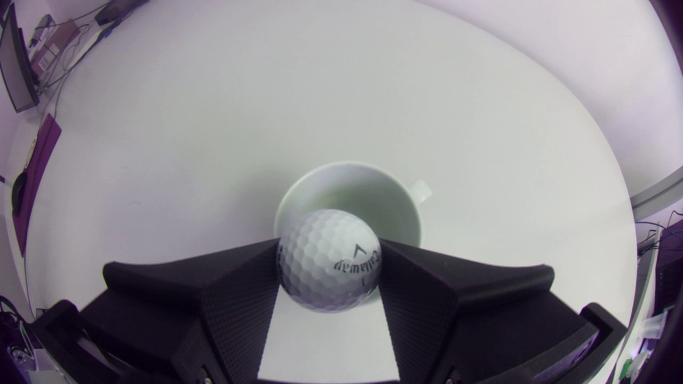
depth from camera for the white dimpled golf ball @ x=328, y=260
10.5 centimeters

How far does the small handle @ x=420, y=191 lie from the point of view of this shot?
15.1 centimeters

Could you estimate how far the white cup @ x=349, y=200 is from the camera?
16.2 centimeters

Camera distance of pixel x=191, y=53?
31.9 centimeters

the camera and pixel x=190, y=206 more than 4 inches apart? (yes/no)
yes

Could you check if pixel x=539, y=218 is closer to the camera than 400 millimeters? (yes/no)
yes

